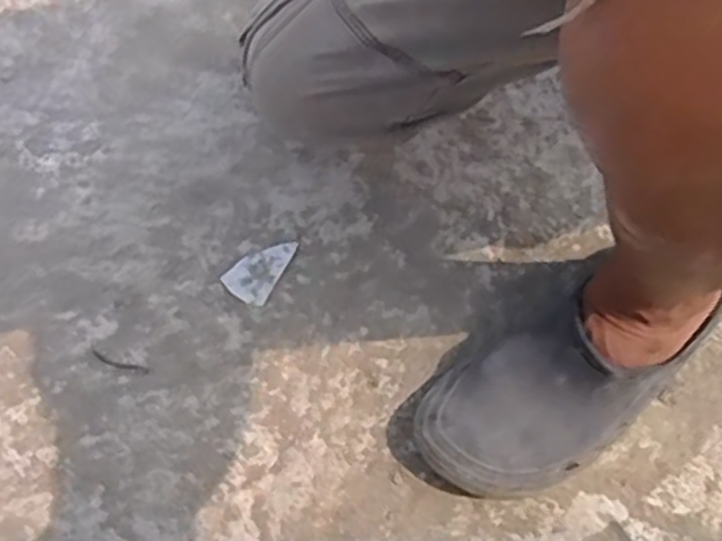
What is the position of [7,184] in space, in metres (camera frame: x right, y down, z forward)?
(-0.307, -0.074, 0.704)

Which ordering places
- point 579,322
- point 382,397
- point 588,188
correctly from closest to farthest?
point 579,322
point 382,397
point 588,188

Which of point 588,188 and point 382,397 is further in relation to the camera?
point 588,188

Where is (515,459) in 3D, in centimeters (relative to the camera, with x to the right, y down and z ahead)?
(11.3, 13.9, 60.4)

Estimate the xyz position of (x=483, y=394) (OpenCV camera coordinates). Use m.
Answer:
(0.090, 0.092, 0.607)

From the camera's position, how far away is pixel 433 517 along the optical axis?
620 mm

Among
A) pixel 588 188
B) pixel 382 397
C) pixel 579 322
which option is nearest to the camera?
pixel 579 322

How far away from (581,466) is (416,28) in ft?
1.117

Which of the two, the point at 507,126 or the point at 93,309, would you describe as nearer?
the point at 93,309

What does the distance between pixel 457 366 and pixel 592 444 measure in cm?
11.4

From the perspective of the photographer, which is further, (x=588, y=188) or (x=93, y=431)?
(x=588, y=188)

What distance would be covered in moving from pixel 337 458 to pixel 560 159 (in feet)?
1.067

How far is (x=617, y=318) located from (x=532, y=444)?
0.366ft

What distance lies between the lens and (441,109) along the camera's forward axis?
0.596m

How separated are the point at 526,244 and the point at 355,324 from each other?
15.9 cm

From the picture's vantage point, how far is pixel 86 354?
0.653 meters

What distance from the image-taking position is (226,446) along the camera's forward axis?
2.067 ft

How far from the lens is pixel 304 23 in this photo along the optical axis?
0.571m

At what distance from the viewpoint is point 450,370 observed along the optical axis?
63.9 centimetres

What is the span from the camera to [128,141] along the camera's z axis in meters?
0.720

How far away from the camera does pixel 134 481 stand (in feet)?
2.031

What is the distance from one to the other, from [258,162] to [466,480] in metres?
0.317

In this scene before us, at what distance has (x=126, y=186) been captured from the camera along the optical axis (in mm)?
705
